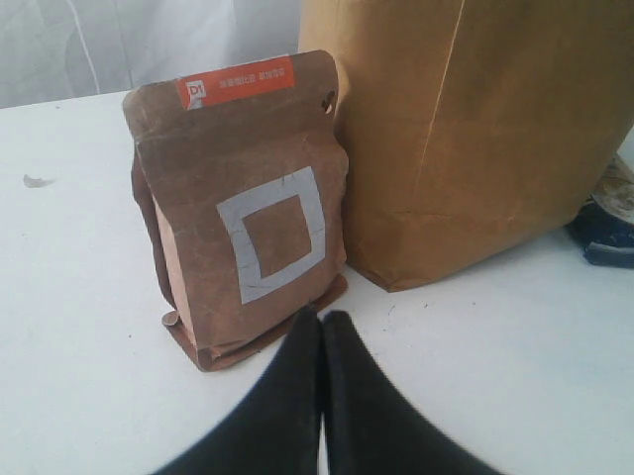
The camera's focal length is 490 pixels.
Operator: How far away from the viewer does the surface at (485, 185) sit? (Unit: cm) Round it. Answer in a sentence.
Robot: The camera is 33 cm from the surface at (485, 185).
Operator: Check whether the distance from the camera to the surface at (402, 267) is below 20 cm.
Robot: No
Operator: Quick one: depth of the surface at (377, 45)? (Unit: cm) Round it. Answer in a sentence.
Robot: The depth is 27 cm.
Operator: Distance, the surface at (377, 45) to the surface at (485, 185)? (Unit: cm) Round it. Answer in a sentence.
Robot: It comes to 13 cm.
Operator: Could you estimate how far the surface at (231, 369) is from the camera? (Unit: cm) Round it. Tell me briefly.
Robot: 30 cm from the camera.
Operator: Estimate depth: the surface at (416, 114). (Unit: cm) Round it. Answer in a sentence.
Robot: That's 29 cm.
Operator: Let me know whether the surface at (291, 318) is farther from the camera than 50 cm.
Robot: No
